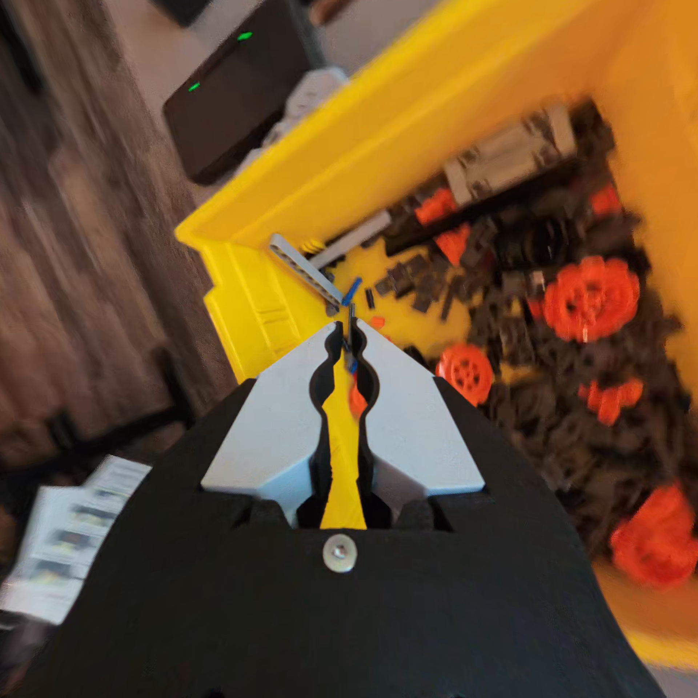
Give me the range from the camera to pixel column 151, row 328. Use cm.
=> 135.2 centimetres
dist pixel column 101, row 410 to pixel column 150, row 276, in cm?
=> 89.7 centimetres
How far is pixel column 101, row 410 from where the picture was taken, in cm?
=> 162.7 centimetres
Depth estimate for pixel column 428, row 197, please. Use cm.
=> 16.7 centimetres
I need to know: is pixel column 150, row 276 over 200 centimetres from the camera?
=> nope
